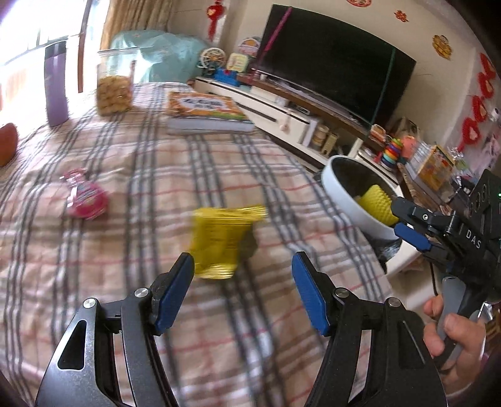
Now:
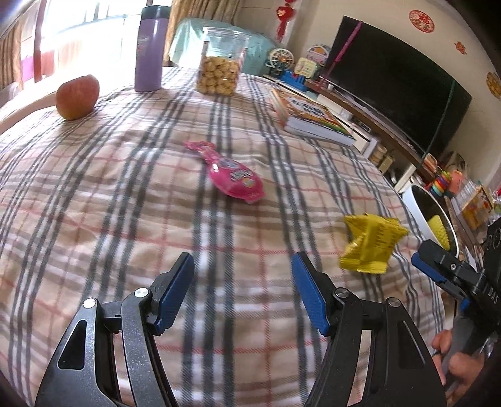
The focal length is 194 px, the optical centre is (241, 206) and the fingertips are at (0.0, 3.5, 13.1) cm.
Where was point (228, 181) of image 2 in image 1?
[75, 203]
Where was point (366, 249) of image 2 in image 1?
[201, 251]
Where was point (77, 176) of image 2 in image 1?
out of view
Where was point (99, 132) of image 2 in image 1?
[13, 177]
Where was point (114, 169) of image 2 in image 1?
[17, 209]
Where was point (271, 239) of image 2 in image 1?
[111, 250]
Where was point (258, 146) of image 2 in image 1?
[123, 160]
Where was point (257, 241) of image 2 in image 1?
[100, 253]
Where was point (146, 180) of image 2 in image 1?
[32, 215]
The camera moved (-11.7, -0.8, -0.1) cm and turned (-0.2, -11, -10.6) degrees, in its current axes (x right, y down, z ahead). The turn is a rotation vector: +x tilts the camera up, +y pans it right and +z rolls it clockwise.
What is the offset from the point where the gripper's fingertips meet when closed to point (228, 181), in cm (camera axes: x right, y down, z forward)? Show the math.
Same point in image 1: (75, 203)
Lens distortion: too large to triangulate
Depth ~ 16.4 cm
Right of the camera = (x - centre x) * depth / focal length = (228 - 241) * 16.4 / 194 = -1.1 cm
Down from the camera = (y - centre y) * depth / focal length = (181 - 206) * 16.4 / 194 = -2.1 cm
Offset = (right, down, depth) - fingertips = (-1.1, -2.1, 16.4) - (0.0, 3.5, 13.1) = (-1.1, -5.6, 3.3) cm
Would the fingertips close on that exact spot? no
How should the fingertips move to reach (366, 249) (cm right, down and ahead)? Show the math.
Same point in image 1: (201, 251)
Lens distortion: too large to triangulate
Depth ~ 13.9 cm
Right of the camera ~ 10.8 cm
Down from the camera ~ 3.7 cm
Offset = (right, down, depth) - fingertips = (10.8, 3.7, 13.9) - (0.0, 3.5, 13.1) = (10.8, 0.2, 0.8) cm
Would the fingertips close on that exact spot? no
